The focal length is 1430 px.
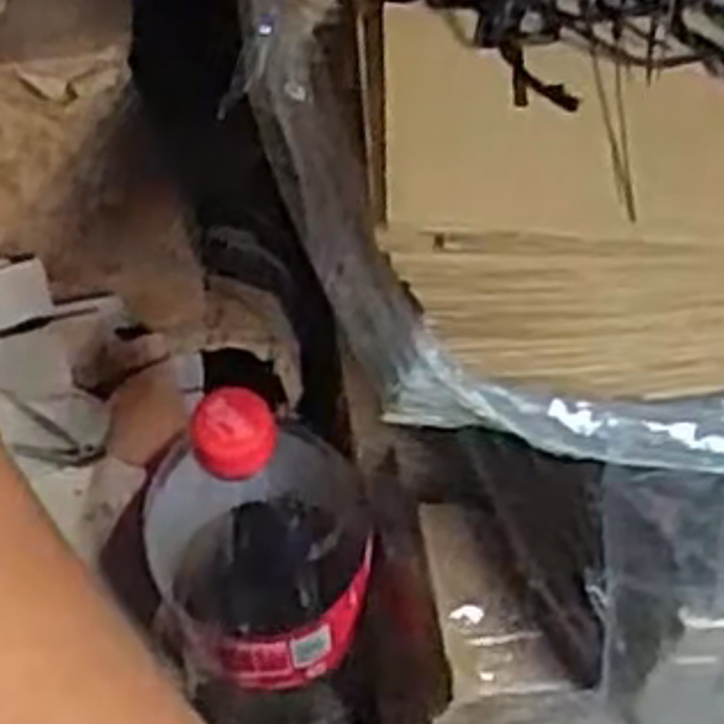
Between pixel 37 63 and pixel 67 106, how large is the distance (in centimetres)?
1.9

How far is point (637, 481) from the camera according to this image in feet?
1.267

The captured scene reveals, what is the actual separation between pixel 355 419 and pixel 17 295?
0.498ft

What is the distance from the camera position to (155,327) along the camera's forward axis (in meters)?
0.624

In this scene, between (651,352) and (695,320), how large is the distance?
0.014 meters

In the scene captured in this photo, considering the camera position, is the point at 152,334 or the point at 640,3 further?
the point at 152,334

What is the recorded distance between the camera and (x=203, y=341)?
2.085 ft

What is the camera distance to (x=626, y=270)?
14.75 inches

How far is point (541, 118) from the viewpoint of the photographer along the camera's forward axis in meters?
0.390

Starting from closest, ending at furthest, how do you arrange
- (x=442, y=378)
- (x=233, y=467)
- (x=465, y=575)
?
1. (x=442, y=378)
2. (x=233, y=467)
3. (x=465, y=575)

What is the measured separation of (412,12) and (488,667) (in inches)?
10.82

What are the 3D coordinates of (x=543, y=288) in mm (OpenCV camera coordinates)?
(47, -19, 375)

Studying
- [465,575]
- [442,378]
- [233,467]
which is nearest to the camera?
[442,378]

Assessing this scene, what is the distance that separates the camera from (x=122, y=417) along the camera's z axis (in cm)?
62.4

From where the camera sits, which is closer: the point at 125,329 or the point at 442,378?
the point at 442,378

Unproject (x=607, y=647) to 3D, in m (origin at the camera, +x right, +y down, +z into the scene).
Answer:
(0.085, 0.098, 0.501)

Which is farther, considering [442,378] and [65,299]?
[65,299]

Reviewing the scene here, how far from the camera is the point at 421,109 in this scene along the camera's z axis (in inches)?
15.35

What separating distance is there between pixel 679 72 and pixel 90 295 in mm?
297

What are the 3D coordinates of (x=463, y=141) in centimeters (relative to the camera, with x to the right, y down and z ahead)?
(2.7, -5.9, 38.0)

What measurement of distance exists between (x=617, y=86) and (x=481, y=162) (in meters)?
0.049

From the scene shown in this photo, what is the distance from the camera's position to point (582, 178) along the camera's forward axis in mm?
382

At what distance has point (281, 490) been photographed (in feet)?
2.165
